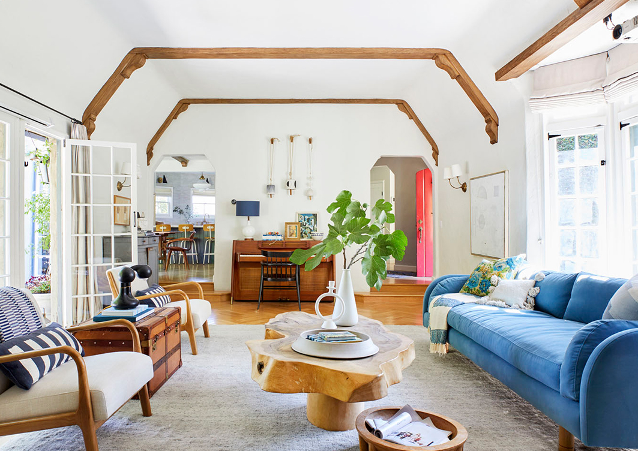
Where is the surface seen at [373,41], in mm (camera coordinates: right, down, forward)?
(573, -1959, 4792)

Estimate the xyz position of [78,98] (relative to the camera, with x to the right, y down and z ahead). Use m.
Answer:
(-2.50, -1.32, 4.53)

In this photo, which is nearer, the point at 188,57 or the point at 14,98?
the point at 14,98

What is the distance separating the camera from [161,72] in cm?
559

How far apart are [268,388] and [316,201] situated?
16.4 ft

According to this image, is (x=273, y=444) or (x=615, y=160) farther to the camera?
(x=615, y=160)

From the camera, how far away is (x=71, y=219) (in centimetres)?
438

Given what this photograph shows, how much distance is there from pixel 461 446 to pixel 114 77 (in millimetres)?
4847

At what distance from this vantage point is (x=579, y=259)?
4267 millimetres

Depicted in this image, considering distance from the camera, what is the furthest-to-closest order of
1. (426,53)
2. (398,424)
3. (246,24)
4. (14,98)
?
(426,53)
(246,24)
(14,98)
(398,424)

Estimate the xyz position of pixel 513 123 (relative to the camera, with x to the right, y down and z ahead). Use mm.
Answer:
(2050, -1071, 4807)

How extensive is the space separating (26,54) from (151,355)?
8.78ft

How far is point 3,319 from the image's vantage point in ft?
6.36

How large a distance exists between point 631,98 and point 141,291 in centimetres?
443

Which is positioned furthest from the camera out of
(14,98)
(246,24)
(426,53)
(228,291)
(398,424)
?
(228,291)

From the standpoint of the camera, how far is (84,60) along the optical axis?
13.8 feet

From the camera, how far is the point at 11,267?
11.5 ft

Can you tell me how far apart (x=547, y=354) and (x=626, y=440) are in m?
0.48

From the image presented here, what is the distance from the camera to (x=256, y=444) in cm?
211

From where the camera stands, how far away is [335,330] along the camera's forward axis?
7.82 ft

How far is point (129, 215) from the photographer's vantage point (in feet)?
16.9

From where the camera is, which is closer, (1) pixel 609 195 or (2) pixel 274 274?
(1) pixel 609 195

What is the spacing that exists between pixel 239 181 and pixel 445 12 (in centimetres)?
381
